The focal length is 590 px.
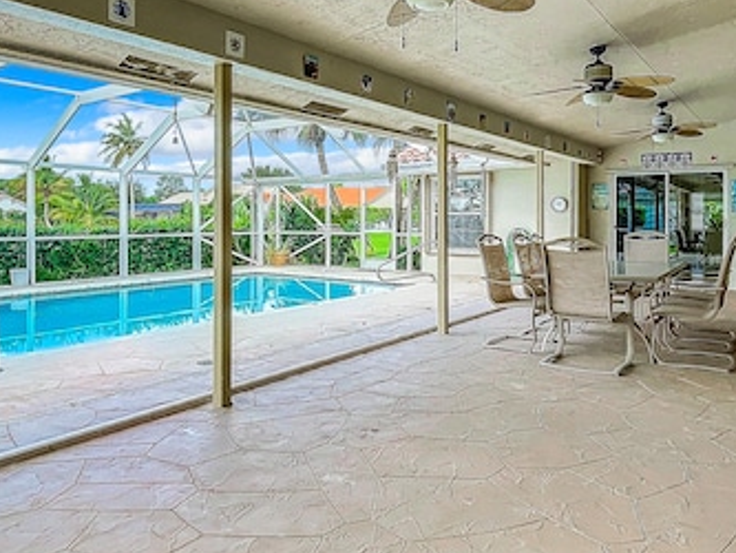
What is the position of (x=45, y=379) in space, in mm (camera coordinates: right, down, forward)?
(-2502, 765, 4655)

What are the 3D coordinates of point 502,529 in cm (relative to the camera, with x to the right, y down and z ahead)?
(53, 97, 244)

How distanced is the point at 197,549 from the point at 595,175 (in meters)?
11.0

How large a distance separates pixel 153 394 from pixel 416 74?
3722 mm

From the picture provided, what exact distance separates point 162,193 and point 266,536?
1173 cm

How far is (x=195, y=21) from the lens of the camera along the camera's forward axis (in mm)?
3529

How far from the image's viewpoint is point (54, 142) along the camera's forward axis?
9897 millimetres

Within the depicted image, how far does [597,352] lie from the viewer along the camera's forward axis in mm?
5453

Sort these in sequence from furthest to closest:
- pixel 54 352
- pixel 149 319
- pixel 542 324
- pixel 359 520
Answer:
pixel 149 319 > pixel 542 324 > pixel 54 352 > pixel 359 520

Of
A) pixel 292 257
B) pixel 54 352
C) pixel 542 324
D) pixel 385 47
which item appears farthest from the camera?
pixel 292 257

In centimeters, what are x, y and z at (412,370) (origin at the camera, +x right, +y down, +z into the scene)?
(35, 73, 491)

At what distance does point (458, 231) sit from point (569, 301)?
801cm

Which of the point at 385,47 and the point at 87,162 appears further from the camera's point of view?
the point at 87,162

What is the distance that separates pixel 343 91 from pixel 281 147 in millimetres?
9428

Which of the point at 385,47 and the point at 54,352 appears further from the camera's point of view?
the point at 54,352

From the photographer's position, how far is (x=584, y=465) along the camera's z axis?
3030 mm

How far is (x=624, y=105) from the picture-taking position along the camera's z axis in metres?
7.60

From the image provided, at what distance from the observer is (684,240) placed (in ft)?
35.5

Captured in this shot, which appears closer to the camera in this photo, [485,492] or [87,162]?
[485,492]

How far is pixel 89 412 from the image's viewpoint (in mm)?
3858

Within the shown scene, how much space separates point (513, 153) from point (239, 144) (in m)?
6.04

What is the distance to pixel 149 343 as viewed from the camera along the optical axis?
6.02 m

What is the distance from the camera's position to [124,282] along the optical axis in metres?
11.1
